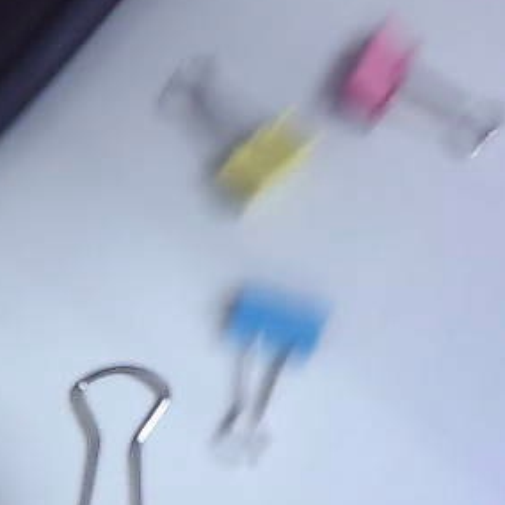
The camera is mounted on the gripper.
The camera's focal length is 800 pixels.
Input: Tell me how far into the scene the yellow clip at [278, 146] sits, measured from the camera. I need it in m.
Output: 0.244 m
Input: How long is the yellow clip at [278, 146]? I need it in m.
Output: 0.029 m
Input: How wide should I open the fingers to get around the yellow clip at [278, 146]? I need it in m.
Output: 0.016 m
Input: Exceeds 0.03 m in width: the pink clip at [377, 75]? (yes/no)
Output: No
